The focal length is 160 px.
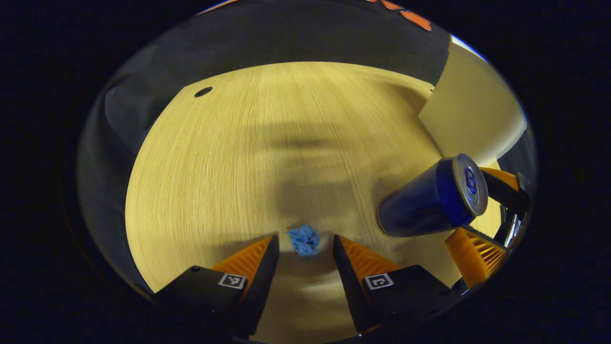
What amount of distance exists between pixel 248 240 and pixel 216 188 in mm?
79

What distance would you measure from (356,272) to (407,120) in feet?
1.012

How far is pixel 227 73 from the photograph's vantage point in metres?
0.327

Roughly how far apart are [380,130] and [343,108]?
3.03 inches

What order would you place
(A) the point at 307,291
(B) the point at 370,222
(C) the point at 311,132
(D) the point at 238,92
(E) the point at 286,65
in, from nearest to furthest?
1. (A) the point at 307,291
2. (B) the point at 370,222
3. (C) the point at 311,132
4. (D) the point at 238,92
5. (E) the point at 286,65

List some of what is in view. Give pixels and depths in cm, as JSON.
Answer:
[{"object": "crumpled paper", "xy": [304, 240], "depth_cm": 13.2}, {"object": "wooden desktop", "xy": [229, 167], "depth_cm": 17.6}]

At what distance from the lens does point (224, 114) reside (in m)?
0.228

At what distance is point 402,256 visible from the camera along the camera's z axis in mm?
129

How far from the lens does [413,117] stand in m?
0.249

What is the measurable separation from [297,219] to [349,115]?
20.0 centimetres

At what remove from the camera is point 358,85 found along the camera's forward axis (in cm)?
29.7

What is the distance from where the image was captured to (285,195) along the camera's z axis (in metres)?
0.162

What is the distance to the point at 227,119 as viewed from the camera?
22.1 cm

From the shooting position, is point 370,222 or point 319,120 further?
point 319,120

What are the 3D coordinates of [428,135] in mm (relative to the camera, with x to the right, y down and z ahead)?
(248, -91, 225)

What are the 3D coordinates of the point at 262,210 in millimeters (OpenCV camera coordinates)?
(-45, 42, 153)

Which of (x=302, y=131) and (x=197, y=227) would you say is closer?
(x=197, y=227)

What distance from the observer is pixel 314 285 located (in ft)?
0.382
